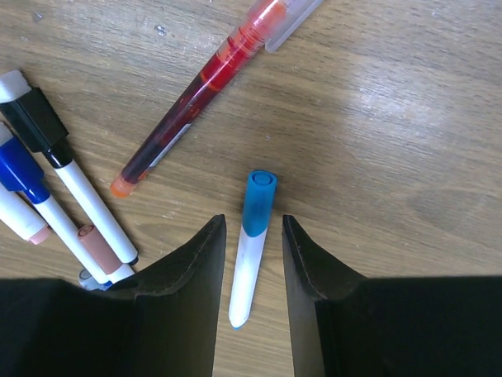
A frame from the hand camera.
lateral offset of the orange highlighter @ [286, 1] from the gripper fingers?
right: 12mm
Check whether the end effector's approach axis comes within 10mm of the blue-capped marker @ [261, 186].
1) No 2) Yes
1)
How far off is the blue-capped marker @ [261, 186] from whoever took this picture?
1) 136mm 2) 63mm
1)
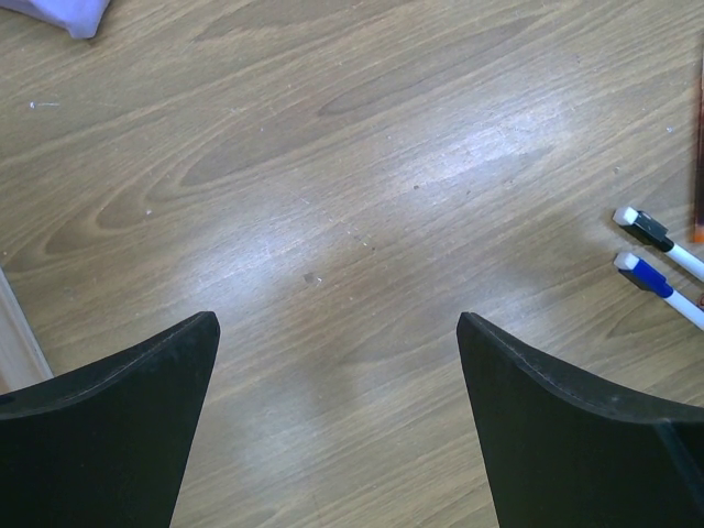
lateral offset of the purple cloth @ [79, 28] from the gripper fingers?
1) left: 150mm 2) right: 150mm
1)
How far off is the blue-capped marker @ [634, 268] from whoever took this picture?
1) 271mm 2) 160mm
1)
